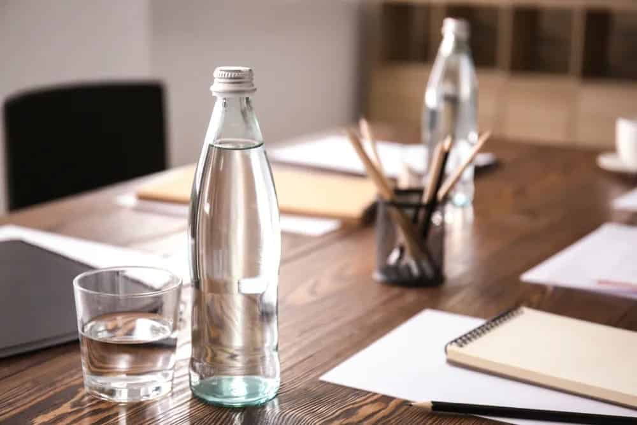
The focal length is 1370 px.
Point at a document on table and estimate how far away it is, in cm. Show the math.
Position in the image: (350, 159)
Edges: (267, 151), (495, 161)
Apparent size = sqrt((495 - 267)**2 + (161 - 151)**2) = 228 px
Real size ~ 32.3 cm
Distance = focal length * real size / apparent size = 1370 * 32.3 / 228 = 194.1 cm
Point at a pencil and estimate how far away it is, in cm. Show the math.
Position in the image: (389, 197)
Edges: (348, 130), (430, 273)
Apparent size = sqrt((430 - 348)**2 + (273 - 130)**2) = 165 px
Real size ~ 15.9 cm
Distance = focal length * real size / apparent size = 1370 * 15.9 / 165 = 132.0 cm
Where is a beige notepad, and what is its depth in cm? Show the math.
Position in the image: (289, 192)
Edges: (142, 186), (375, 195)
Apparent size = sqrt((375 - 142)**2 + (195 - 186)**2) = 233 px
Real size ~ 28.1 cm
Distance = focal length * real size / apparent size = 1370 * 28.1 / 233 = 165.2 cm
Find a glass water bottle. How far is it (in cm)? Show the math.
Position in the image: (234, 253)
Edges: (232, 67), (234, 403)
Apparent size = sqrt((234 - 232)**2 + (403 - 67)**2) = 336 px
Real size ~ 26.1 cm
Distance = focal length * real size / apparent size = 1370 * 26.1 / 336 = 106.4 cm
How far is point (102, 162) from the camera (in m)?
1.953
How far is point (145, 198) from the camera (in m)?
1.628
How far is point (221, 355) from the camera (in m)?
1.054
